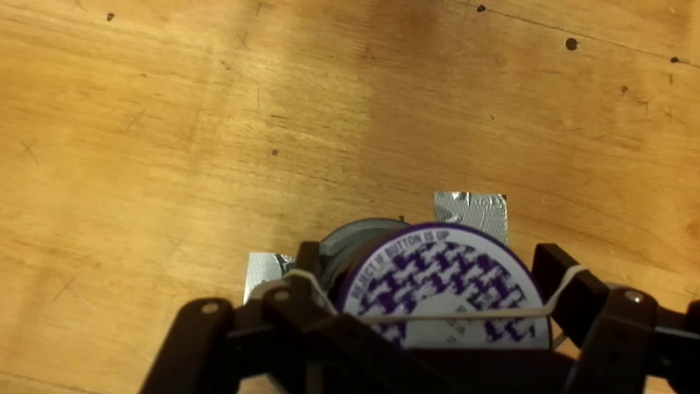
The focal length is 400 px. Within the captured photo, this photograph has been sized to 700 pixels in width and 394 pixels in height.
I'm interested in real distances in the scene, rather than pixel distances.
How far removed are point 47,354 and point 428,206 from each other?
247 mm

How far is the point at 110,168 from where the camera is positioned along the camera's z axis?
25.3 centimetres

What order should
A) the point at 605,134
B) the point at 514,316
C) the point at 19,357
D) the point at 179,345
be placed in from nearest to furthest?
the point at 179,345
the point at 514,316
the point at 19,357
the point at 605,134

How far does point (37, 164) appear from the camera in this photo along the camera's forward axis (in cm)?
25.0

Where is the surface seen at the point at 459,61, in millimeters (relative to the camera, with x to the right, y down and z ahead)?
(75, -97, 283)

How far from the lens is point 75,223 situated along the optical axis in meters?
0.25

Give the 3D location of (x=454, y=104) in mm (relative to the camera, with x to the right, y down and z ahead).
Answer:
(70, -65, 278)

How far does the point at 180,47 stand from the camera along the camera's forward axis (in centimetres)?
26.8

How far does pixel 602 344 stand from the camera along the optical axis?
84 millimetres

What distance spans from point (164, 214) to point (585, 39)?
0.32 meters

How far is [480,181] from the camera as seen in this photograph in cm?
27.1

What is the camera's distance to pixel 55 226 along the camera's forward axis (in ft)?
0.81

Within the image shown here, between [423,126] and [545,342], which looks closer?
[545,342]

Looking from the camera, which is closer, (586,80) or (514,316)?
(514,316)

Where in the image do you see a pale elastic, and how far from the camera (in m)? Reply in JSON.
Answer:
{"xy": [476, 315], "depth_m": 0.117}

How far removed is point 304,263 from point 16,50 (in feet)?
0.87

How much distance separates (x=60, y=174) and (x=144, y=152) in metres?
0.05

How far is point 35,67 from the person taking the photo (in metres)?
0.26
